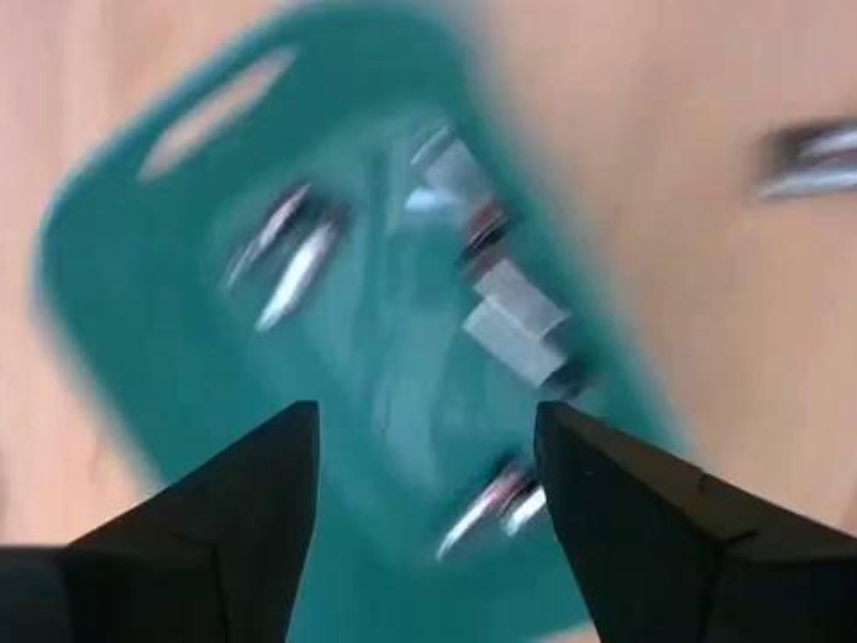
By how much should the gripper move forward to bring its tips level with the teal bin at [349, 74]?
Options: 0.098 m | 0.194 m
0.098 m
In the image from the wrist camera, what shift lines the gripper up on the teal bin?
Options: 0.022 m right, then 0.068 m up | 0.022 m left, then 0.068 m down | 0.022 m right, then 0.068 m down | 0.022 m left, then 0.068 m up
0.022 m left, then 0.068 m up
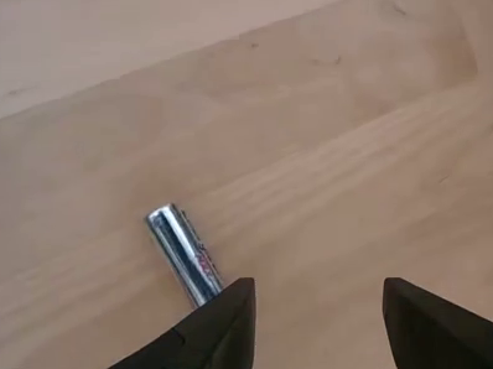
By how much should the gripper move forward to bring its tips level with the thin battery?
Options: 0.004 m | 0.008 m | 0.029 m | 0.015 m
0.029 m
In the image from the wrist camera, what shift lines the gripper up on the thin battery?
Options: 0.044 m left, then 0.004 m up | 0.044 m right, then 0.004 m up
0.044 m left, then 0.004 m up
